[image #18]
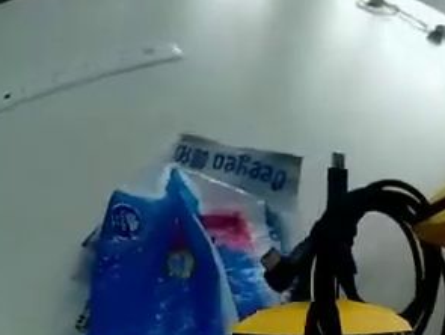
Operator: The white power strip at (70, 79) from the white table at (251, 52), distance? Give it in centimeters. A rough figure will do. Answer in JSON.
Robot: {"estimate_cm": 25}
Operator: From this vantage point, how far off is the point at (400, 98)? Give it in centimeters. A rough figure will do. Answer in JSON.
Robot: {"estimate_cm": 39}
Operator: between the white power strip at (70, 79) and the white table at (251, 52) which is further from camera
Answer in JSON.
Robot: {"estimate": "white table"}
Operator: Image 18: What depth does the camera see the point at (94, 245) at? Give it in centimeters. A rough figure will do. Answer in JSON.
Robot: {"estimate_cm": 18}
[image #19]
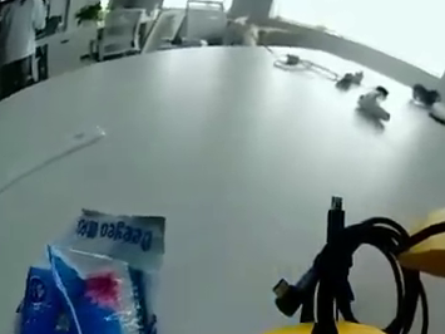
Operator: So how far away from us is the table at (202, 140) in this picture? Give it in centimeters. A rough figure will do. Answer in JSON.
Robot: {"estimate_cm": 40}
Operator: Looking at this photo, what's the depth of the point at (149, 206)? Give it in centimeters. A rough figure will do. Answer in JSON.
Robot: {"estimate_cm": 28}
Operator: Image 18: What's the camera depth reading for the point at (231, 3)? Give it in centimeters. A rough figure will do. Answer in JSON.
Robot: {"estimate_cm": 61}
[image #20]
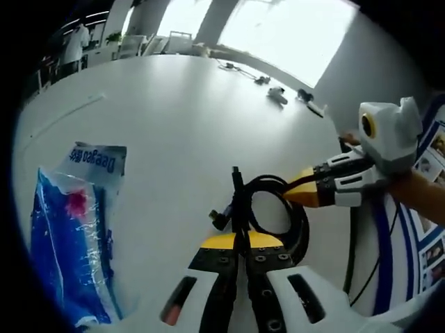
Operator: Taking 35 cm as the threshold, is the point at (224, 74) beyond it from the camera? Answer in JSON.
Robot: {"estimate": true}
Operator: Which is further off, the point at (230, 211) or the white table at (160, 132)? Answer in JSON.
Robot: {"estimate": "white table at (160, 132)"}
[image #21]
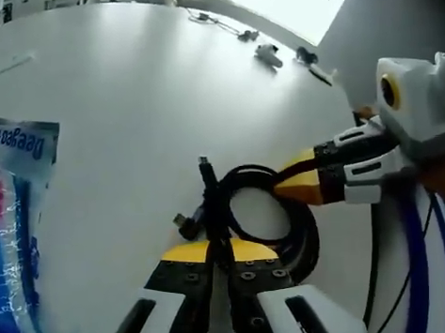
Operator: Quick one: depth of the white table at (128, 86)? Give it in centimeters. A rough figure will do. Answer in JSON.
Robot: {"estimate_cm": 22}
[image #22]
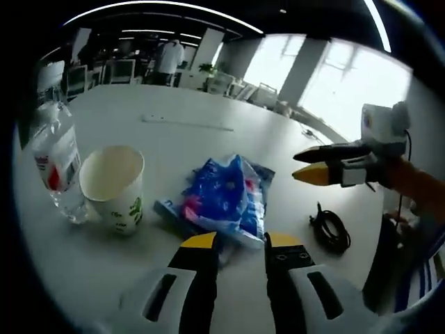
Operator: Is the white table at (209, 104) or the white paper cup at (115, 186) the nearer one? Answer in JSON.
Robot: {"estimate": "white paper cup"}
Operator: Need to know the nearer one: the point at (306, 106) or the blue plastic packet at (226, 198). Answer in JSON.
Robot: {"estimate": "blue plastic packet at (226, 198)"}
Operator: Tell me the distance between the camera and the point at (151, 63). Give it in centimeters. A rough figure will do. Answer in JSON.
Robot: {"estimate_cm": 195}
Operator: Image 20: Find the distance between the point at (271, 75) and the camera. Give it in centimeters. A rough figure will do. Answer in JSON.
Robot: {"estimate_cm": 173}
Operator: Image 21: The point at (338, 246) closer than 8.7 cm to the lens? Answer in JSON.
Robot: {"estimate": false}
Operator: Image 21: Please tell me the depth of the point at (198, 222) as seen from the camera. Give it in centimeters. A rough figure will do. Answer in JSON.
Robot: {"estimate_cm": 13}
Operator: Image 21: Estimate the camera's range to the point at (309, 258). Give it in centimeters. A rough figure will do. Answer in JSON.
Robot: {"estimate_cm": 15}
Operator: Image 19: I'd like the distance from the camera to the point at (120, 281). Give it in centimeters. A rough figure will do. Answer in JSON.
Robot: {"estimate_cm": 19}
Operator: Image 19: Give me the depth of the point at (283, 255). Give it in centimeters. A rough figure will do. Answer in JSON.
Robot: {"estimate_cm": 23}
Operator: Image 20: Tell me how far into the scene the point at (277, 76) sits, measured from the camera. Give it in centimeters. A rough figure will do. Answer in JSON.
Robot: {"estimate_cm": 170}
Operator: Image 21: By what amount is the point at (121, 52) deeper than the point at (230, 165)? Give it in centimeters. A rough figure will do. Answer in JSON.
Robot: {"estimate_cm": 7}
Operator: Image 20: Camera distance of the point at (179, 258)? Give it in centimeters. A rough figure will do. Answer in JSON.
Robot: {"estimate_cm": 10}
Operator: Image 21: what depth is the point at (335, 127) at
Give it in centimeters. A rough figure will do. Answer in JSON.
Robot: {"estimate_cm": 42}
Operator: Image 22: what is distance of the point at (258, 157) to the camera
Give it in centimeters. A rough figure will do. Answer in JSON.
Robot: {"estimate_cm": 39}
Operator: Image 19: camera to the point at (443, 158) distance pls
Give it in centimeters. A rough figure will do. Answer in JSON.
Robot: {"estimate_cm": 47}
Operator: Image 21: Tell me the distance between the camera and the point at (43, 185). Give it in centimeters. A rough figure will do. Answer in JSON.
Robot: {"estimate_cm": 10}
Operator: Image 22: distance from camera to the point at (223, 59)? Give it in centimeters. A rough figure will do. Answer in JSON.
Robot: {"estimate_cm": 444}
